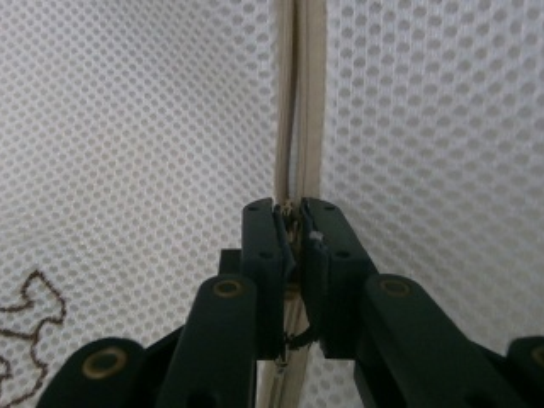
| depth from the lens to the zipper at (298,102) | 4.2 in. |
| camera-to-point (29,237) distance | 5.1 in. |
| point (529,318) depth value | 3.9 in. |
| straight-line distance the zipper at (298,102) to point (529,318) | 3.3 in. |
